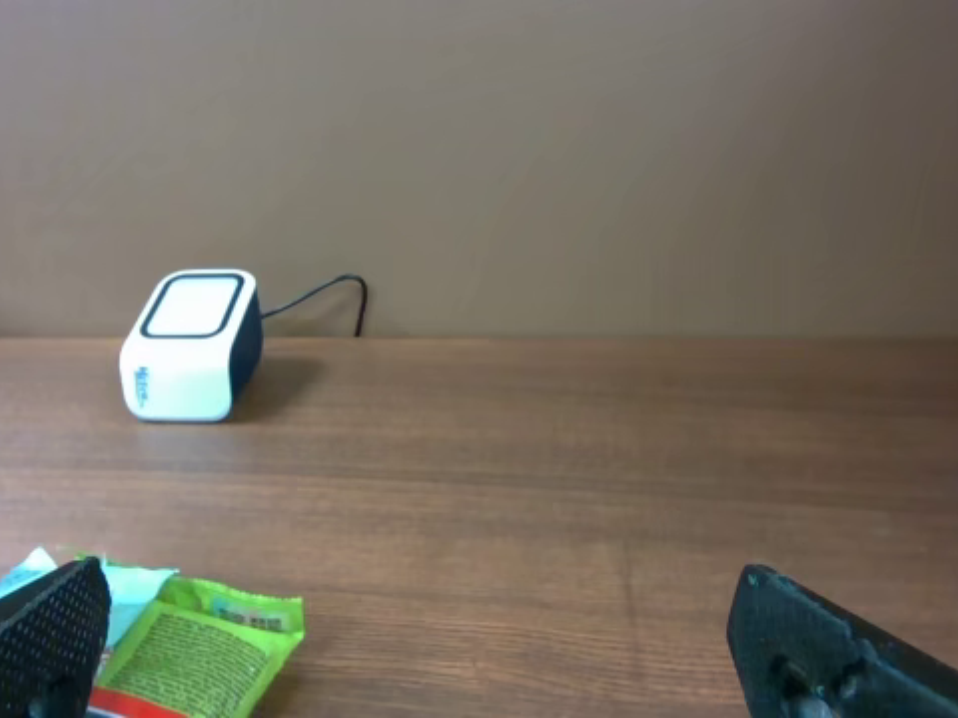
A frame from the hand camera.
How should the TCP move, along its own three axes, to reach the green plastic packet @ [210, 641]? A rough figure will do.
9 cm to the left, 15 cm down and 12 cm forward
